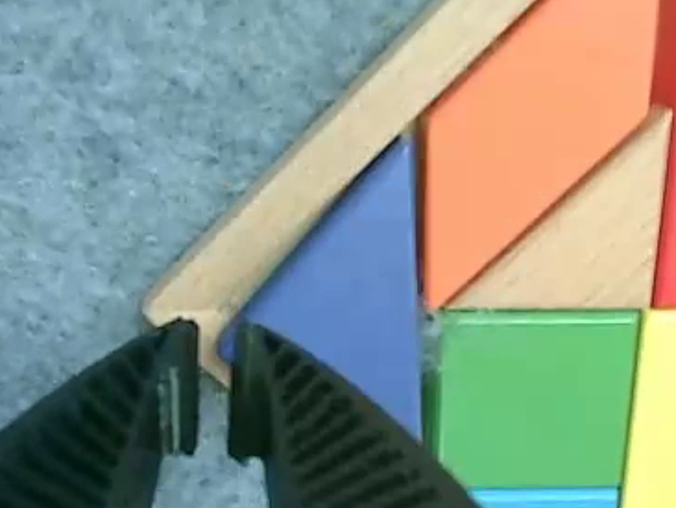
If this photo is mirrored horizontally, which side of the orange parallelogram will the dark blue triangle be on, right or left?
right
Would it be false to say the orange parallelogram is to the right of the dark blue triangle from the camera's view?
no
